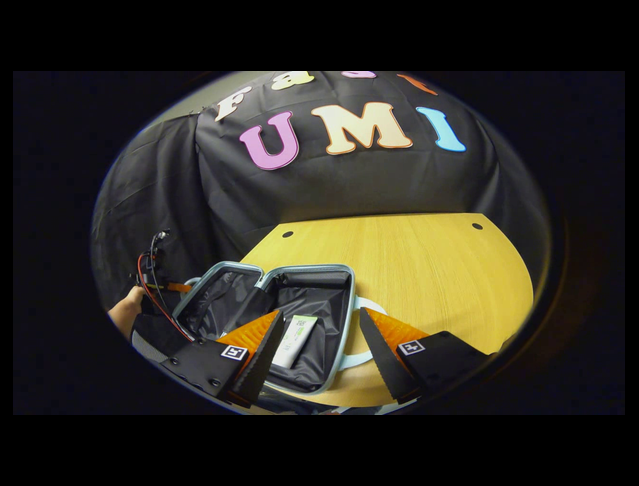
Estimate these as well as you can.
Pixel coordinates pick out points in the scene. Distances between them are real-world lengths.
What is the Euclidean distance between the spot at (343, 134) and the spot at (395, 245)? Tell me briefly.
Approximately 53.1 centimeters.
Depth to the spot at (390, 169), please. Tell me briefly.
About 51.1 centimeters from the camera.
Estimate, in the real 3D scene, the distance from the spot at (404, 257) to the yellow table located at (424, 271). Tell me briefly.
About 8.3 centimeters.
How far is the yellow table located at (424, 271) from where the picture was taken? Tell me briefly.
Around 33.5 centimeters.
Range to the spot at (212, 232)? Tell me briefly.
The spot at (212, 232) sits about 81.1 centimeters away.
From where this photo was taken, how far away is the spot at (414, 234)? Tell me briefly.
Somewhere near 48.5 centimeters.
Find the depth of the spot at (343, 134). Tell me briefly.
45.3 centimeters or so.
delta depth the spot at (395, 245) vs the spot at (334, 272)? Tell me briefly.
Something like 10.0 centimeters.
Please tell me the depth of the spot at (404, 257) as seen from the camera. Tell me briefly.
Estimated at 40.2 centimeters.
